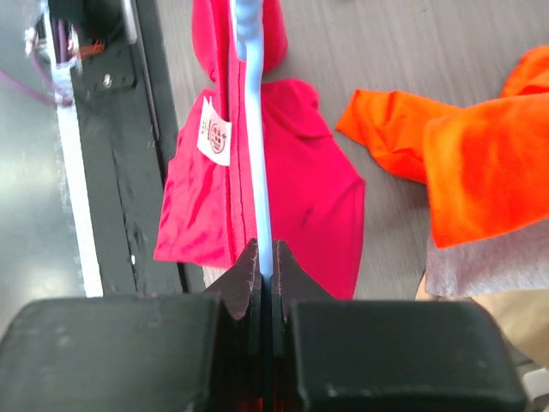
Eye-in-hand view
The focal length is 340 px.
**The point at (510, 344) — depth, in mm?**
419 mm

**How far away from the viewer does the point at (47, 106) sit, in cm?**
46.8 cm

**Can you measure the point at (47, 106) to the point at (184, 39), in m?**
0.214 m

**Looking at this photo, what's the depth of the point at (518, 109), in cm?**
17.7 cm

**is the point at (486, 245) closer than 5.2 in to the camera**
no

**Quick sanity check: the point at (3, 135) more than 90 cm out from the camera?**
no

